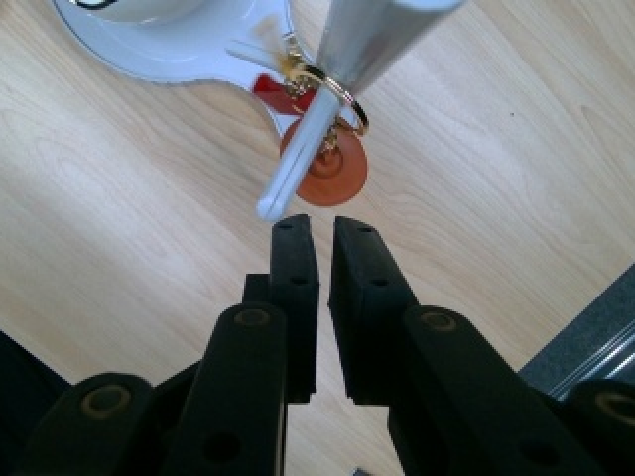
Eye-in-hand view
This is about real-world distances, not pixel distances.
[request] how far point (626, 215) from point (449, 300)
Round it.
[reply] Roughly 15 cm.
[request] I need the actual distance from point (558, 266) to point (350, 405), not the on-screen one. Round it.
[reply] Estimated: 20 cm.
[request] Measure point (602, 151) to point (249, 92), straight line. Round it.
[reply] My estimate is 27 cm.
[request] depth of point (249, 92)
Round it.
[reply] Roughly 30 cm from the viewpoint.
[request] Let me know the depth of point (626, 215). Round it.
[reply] Close to 35 cm.
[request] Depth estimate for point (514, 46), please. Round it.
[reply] 32 cm.
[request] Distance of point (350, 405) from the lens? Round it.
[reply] I'd say 36 cm.
